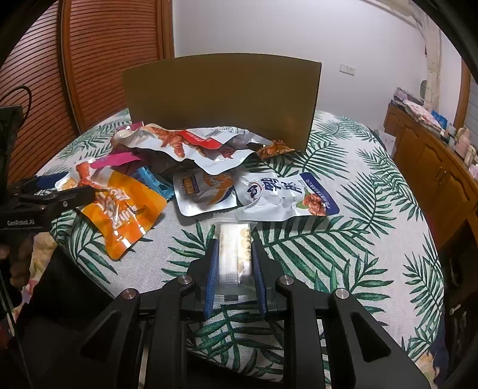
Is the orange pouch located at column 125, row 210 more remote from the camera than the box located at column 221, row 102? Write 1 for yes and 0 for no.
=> 0
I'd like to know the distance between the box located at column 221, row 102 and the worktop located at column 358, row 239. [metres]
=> 0.222 metres
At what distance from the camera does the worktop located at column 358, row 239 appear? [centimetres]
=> 13.2 centimetres
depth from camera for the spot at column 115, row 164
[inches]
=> 6.8 inches
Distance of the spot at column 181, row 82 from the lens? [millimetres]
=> 210 millimetres
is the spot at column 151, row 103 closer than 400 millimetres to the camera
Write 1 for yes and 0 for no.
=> 1
